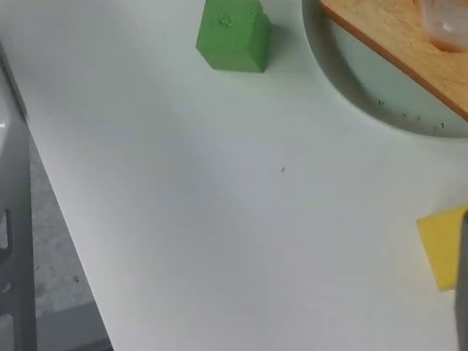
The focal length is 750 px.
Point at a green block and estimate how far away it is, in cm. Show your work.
Pixel: (233, 30)
Edges: (199, 32), (269, 36)
Size in pixels = √((269 − 199)² + (36 − 32)²) = 70 px
True size ≈ 4.4 cm
Distance from the camera = focal length × true size / size in pixels = 750 × 4.4 / 70 = 47.1 cm
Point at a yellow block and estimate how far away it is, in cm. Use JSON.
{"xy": [440, 226], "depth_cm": 38.0}
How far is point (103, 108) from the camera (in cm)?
48.9
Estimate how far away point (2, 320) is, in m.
0.634
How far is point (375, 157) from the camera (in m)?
0.436
